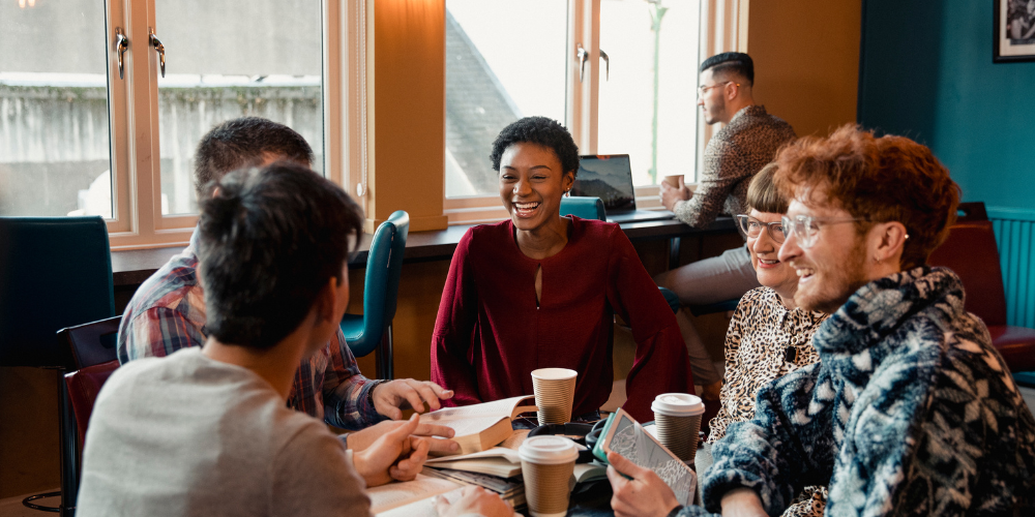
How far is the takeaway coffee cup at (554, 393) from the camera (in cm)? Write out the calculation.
Edge pixels: (554, 367), (554, 424)
True size ≈ 9.9 cm
Size in the image = 424 - 367 = 57 px
Focal length ≈ 820 px
Depth = focal length · true size / size in the image = 820 · 9.9 / 57 = 142.4 cm
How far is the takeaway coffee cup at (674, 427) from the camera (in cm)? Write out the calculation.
Edge pixels: (684, 393), (685, 462)
True size ≈ 11.4 cm
Size in the image = √((685 - 684)² + (462 - 393)²) = 69 px
Depth = focal length · true size / size in the image = 820 · 11.4 / 69 = 135.5 cm
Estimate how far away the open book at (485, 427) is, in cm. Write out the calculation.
Edge pixels: (422, 422), (533, 405)
True size ≈ 18.9 cm
Size in the image = √((533 - 422)² + (422 - 405)²) = 112 px
Depth = focal length · true size / size in the image = 820 · 18.9 / 112 = 138.4 cm
